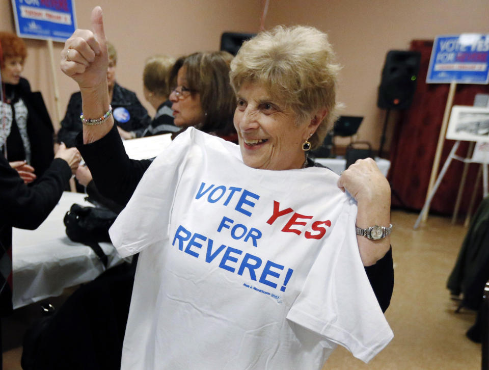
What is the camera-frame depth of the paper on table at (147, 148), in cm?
111.8
